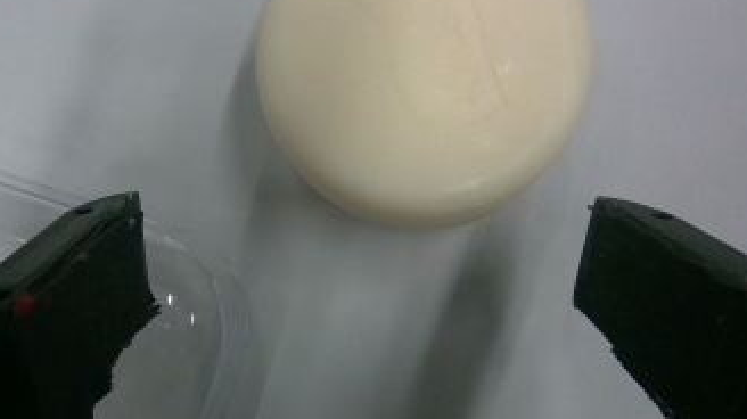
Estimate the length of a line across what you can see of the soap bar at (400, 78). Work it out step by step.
Physical size ≈ 6.2 cm
Endpoints: (256, 78), (588, 78)
Apparent size = 588 − 256 = 332 px
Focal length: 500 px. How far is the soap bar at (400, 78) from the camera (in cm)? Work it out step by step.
Depth = focal length × physical size / apparent size = 500 × 6.2 / 332 = 9.3 cm
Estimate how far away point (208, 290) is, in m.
0.130
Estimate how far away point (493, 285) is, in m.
0.125
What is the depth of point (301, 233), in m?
0.129
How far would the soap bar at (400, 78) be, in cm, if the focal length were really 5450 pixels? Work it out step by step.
Depth = focal length × physical size / apparent size = 5450 × 6.2 / 332 = 101.8 cm
